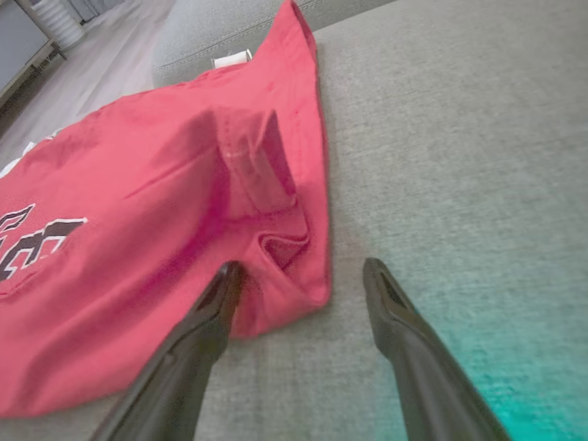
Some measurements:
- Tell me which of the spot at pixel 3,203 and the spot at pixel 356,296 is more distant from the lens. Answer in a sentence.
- It's the spot at pixel 3,203.
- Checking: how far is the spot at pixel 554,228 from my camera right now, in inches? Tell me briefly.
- Roughly 3.5 in.
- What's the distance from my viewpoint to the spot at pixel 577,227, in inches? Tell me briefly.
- 3.4 in, roughly.
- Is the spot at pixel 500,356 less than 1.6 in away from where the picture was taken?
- no
